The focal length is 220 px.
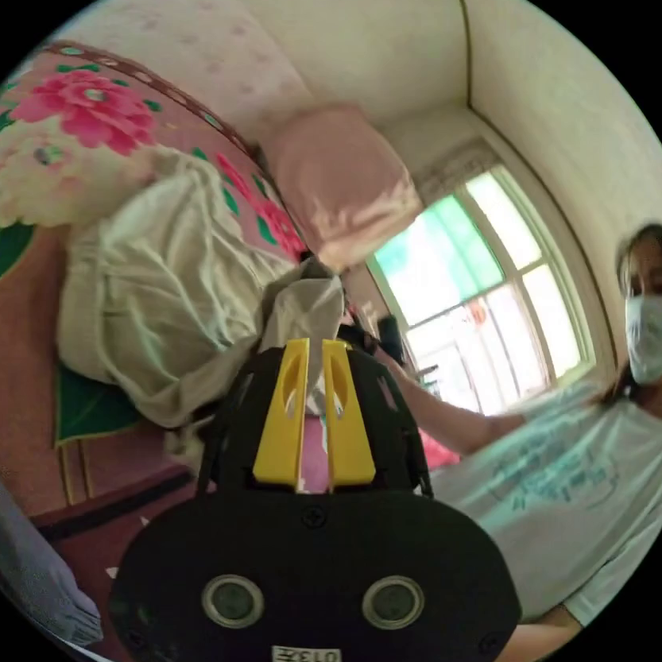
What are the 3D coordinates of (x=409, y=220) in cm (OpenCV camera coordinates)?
(61.6, -85.7, 157.3)

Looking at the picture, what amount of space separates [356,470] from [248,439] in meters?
0.037

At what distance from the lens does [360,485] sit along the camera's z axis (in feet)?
0.191

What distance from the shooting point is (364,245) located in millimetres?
1573

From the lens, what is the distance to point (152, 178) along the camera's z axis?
0.350 m

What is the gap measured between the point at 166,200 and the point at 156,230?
0.079 meters

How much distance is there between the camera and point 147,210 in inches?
10.95

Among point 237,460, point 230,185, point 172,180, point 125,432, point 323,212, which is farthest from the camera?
point 323,212

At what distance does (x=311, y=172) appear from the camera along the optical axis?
1.258 metres

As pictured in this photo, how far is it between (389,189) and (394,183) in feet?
0.191

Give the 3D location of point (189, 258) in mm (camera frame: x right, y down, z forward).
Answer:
(-268, -143, 364)

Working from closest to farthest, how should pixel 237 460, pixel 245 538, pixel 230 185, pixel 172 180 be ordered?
pixel 245 538
pixel 237 460
pixel 172 180
pixel 230 185

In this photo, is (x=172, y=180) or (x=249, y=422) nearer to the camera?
(x=249, y=422)

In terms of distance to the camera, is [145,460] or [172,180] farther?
[172,180]

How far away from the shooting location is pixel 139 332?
0.203m

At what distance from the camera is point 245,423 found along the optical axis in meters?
0.072

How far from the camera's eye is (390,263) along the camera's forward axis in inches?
72.24

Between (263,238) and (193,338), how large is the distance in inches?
25.19

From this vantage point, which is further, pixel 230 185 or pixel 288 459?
pixel 230 185

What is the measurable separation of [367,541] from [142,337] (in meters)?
0.287

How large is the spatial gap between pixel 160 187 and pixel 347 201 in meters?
1.213

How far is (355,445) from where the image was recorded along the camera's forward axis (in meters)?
0.068

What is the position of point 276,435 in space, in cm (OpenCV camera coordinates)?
(-1.8, 3.5, 6.9)
